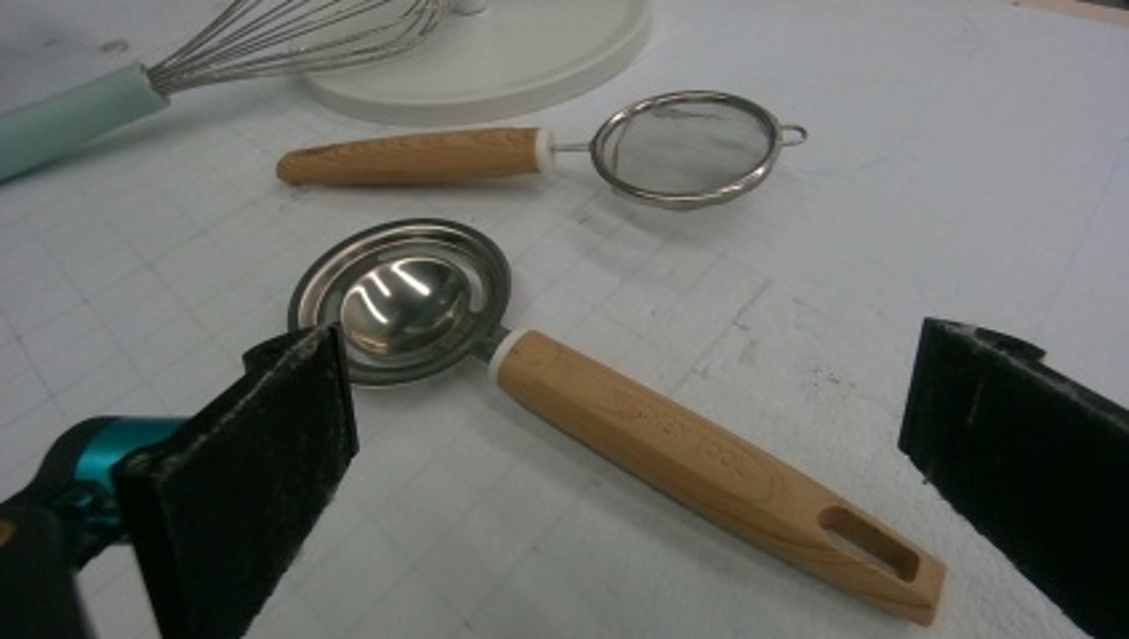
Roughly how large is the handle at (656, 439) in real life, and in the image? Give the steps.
Actual size ≈ 11.7 cm
Edge pixels: (498, 349), (935, 599)
Apparent size = √((935 − 498)² + (599 − 349)²) = 503 px
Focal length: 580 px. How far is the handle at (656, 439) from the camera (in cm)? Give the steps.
Distance from the camera = focal length × actual size / apparent size = 580 × 11.7 / 503 = 13.5 cm
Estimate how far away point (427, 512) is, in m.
0.153
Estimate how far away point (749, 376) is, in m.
0.169
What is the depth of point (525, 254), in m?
0.212
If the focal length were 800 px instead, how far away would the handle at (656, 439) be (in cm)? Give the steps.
Distance from the camera = focal length × actual size / apparent size = 800 × 11.7 / 503 = 18.6 cm
